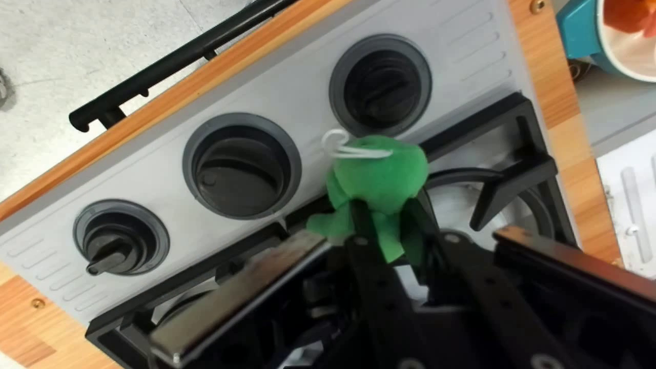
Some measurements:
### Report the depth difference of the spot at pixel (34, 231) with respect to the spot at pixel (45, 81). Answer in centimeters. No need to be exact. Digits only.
-54

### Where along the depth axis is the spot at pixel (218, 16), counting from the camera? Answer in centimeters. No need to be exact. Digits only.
70

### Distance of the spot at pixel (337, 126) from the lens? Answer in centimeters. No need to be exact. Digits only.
18

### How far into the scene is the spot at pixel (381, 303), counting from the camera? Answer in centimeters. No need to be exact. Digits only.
9

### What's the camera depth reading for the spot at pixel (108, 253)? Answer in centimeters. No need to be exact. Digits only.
19

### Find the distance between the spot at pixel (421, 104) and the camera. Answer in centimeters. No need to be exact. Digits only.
18

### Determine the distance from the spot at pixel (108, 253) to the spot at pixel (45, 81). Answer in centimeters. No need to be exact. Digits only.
75

